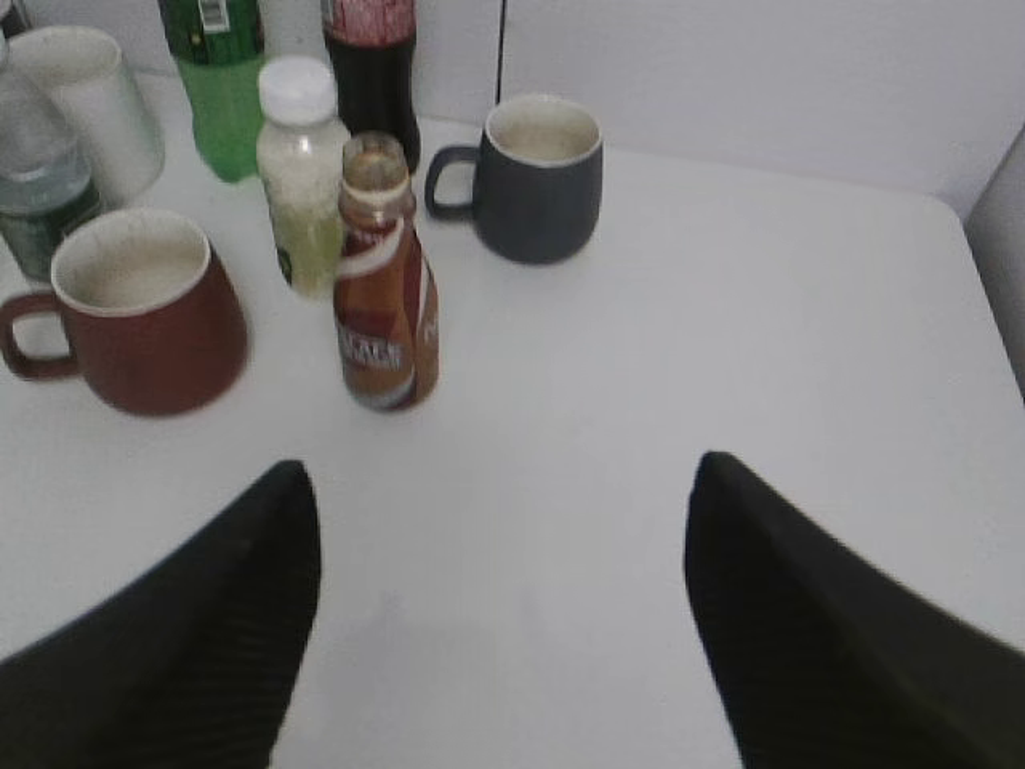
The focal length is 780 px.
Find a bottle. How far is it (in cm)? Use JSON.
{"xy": [386, 292], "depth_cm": 38.5}
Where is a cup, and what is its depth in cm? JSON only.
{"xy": [157, 348], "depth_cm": 39.4}
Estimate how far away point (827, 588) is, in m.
0.081
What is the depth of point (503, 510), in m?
0.416
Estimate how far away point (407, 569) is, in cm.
39.1
